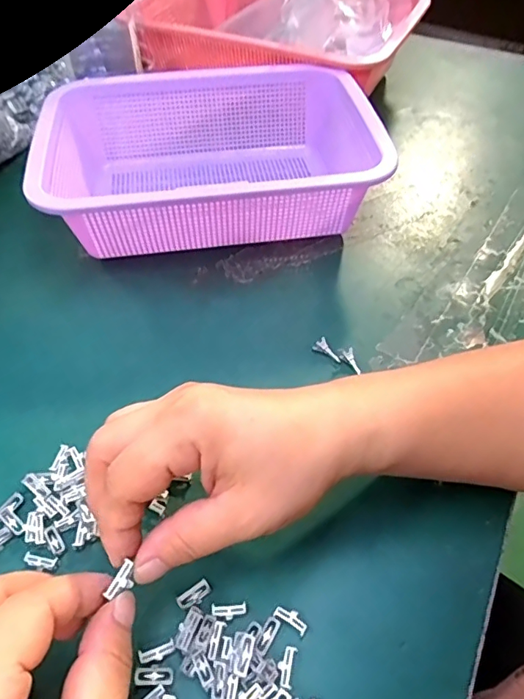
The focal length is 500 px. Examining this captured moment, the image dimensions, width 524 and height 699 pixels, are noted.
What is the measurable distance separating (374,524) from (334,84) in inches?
14.51

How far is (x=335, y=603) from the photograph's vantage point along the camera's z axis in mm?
248

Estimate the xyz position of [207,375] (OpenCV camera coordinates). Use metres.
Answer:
(-0.036, 0.017, 0.330)

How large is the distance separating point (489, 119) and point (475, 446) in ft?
1.531

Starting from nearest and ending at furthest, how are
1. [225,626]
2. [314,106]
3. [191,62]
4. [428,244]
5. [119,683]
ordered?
[119,683] → [225,626] → [428,244] → [314,106] → [191,62]

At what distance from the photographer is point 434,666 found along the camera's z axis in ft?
0.758

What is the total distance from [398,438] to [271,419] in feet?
0.192

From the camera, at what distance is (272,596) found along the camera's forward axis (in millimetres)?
247

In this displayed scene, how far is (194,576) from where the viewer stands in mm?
251

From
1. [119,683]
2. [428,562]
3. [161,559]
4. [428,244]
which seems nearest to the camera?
[119,683]

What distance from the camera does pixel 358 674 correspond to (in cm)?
22.7

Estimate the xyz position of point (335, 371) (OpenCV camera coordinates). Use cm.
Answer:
(4.9, 1.4, 33.4)

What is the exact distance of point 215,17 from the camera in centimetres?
63.7

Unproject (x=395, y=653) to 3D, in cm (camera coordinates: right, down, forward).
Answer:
(6.2, 14.2, 23.5)

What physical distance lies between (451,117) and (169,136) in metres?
0.303

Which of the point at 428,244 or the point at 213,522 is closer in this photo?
the point at 213,522

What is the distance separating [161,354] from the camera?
0.342 m

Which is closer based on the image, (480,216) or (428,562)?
(428,562)

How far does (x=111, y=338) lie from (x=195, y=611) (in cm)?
19.0

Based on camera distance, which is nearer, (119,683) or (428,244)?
(119,683)

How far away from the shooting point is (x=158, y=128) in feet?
1.552

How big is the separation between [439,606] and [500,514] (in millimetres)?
61

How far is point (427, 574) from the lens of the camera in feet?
0.843
